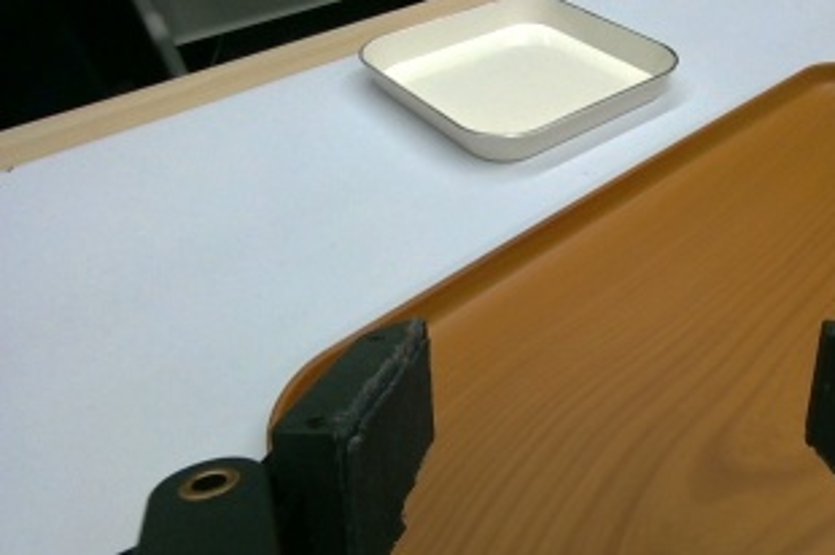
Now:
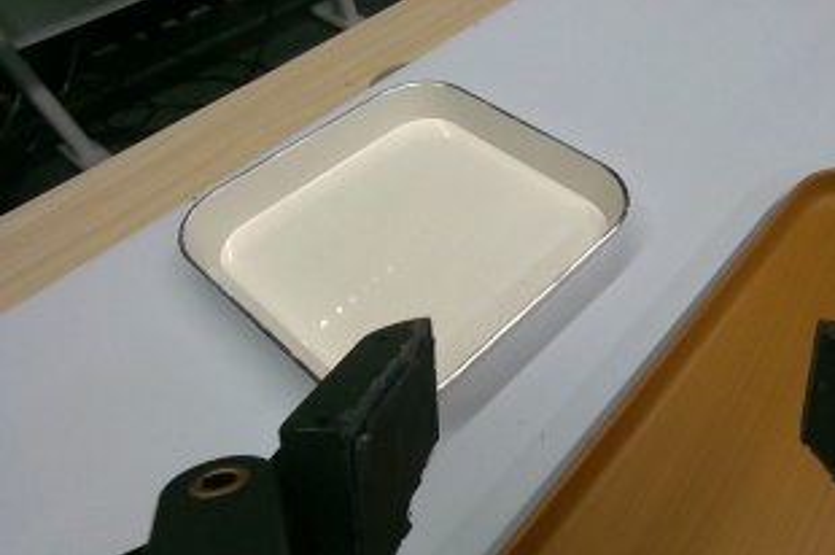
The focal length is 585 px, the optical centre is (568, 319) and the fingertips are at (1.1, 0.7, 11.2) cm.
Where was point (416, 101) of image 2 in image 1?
[528, 9]
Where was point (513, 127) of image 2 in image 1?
[597, 24]
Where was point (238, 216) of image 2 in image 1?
[399, 56]
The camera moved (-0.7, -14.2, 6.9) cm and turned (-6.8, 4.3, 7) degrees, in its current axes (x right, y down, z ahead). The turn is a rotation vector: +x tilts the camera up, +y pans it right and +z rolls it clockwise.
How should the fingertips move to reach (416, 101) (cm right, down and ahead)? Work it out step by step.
In image 1: (528, 9)
Lens distortion: small
With the camera's turn undone = (528, 9) rotated by (6.8, -4.3, -7) degrees = (434, -79)
Parallax in y = -79 - 101 = -180 px
Pixels from centre = -79 - 319 = -398 px
Depth = (focal length * move down - pixels from centre * move ahead) / parallax = (585 * (-14.2) - (-398) * 6.9) / (-180) = (-8307 - (-2746.2)) / (-180) = -5560.8 / (-180) = 30.9 cm
Right of the camera = (x - centre x) * depth / focal length = (416 - 568) * 30.9 / 585 = -8.0 cm
Down from the camera = (y - centre y) * depth / focal length = (101 - 319) * 30.9 / 585 = -11.5 cm
Offset = (right, down, depth) - fingertips = (-8.0, -11.5, 30.9) - (1.1, 0.7, 11.2) = (-9.1, -12.2, 19.7) cm
Between the fingers? no
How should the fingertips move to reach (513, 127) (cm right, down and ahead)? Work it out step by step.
In image 1: (597, 24)
Lens distortion: small
With the camera's turn undone = (597, 24) rotated by (6.8, -4.3, -7) degrees = (510, -68)
Parallax in y = -68 - 127 = -195 px
Pixels from centre = -68 - 319 = -387 px
Depth = (focal length * move down - pixels from centre * move ahead) / parallax = (585 * (-14.2) - (-387) * 6.9) / (-195) = (-8307 - (-2670.3)) / (-195) = -5636.7 / (-195) = 28.9 cm
Right of the camera = (x - centre x) * depth / focal length = (513 - 568) * 28.9 / 585 = -2.7 cm
Down from the camera = (y - centre y) * depth / focal length = (127 - 319) * 28.9 / 585 = -9.5 cm
Offset = (right, down, depth) - fingertips = (-2.7, -9.5, 28.9) - (1.1, 0.7, 11.2) = (-3.8, -10.2, 17.7) cm
Between the fingers? no
